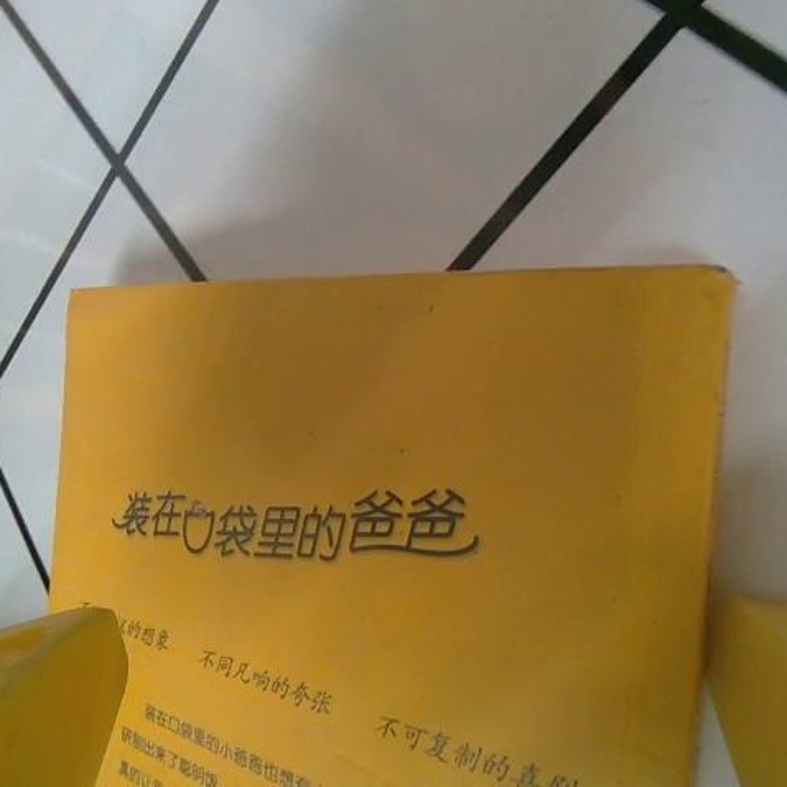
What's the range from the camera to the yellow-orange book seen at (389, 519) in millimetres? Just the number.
105
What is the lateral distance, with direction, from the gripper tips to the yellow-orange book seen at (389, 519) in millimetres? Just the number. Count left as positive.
4
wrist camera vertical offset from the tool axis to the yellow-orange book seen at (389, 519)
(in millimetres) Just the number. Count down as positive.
-8
